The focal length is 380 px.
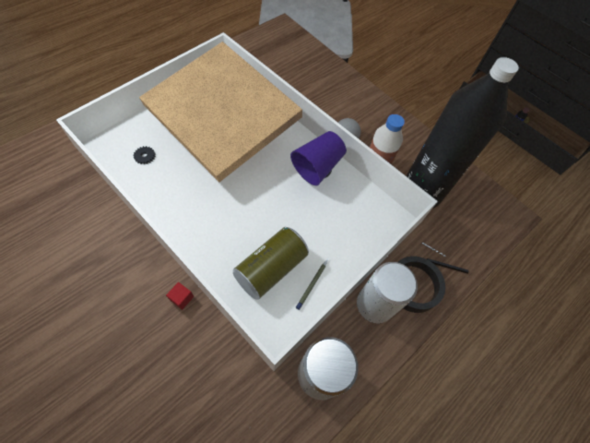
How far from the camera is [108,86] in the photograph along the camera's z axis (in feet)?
6.96

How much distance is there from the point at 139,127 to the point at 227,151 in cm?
24.6

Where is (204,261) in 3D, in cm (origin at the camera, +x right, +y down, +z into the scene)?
(-16.2, 7.1, 67.2)

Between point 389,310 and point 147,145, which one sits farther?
point 147,145

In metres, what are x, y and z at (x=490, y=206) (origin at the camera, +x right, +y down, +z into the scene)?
(0.401, -0.031, 0.774)

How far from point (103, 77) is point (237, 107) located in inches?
72.11

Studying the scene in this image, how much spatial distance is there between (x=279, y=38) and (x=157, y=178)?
19.95 inches

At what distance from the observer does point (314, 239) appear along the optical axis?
70.7cm

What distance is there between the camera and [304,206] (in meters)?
0.74

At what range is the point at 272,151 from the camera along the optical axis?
79.7 cm

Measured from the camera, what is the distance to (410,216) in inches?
29.35

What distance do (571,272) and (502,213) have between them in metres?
1.36

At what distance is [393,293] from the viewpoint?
1.783 ft

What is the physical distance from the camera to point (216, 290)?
2.129 ft

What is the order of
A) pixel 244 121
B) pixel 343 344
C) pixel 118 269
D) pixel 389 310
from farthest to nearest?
pixel 244 121 > pixel 118 269 > pixel 389 310 > pixel 343 344

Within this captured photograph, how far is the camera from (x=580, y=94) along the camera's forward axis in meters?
1.87

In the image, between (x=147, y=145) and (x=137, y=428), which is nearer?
(x=137, y=428)
